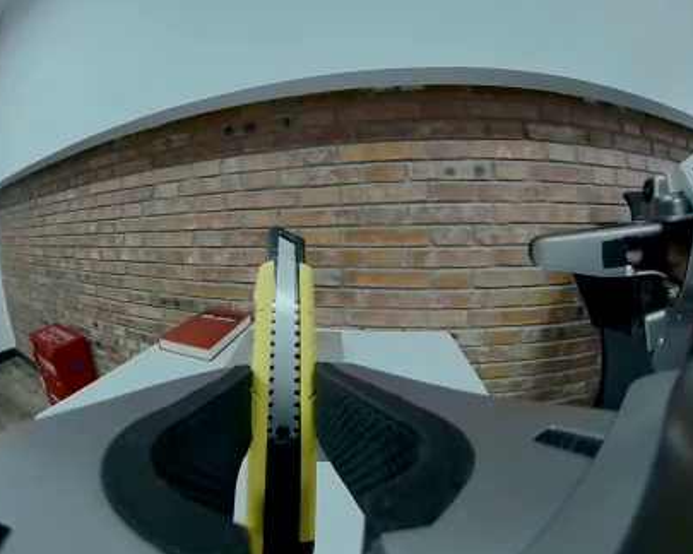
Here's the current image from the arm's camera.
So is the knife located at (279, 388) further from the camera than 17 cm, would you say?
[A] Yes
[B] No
[B]
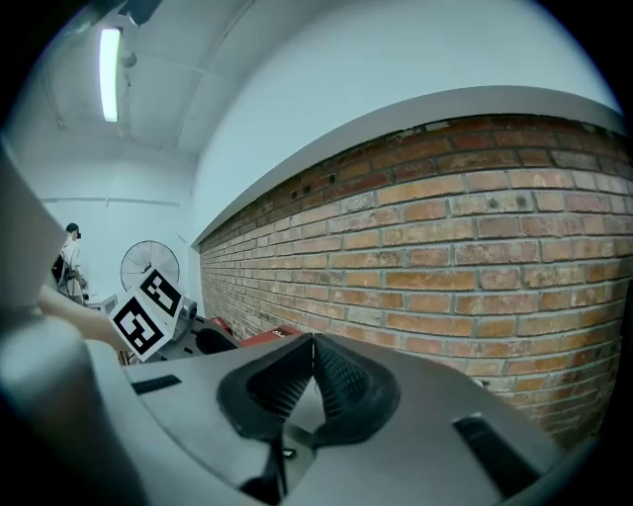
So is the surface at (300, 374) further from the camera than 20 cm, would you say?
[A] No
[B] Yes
[A]
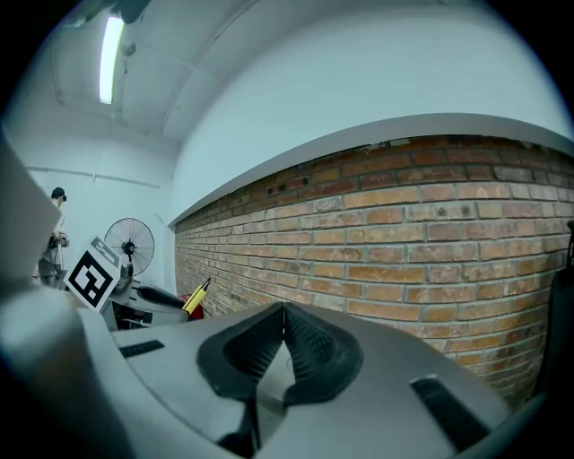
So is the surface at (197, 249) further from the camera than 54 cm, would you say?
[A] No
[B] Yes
[B]
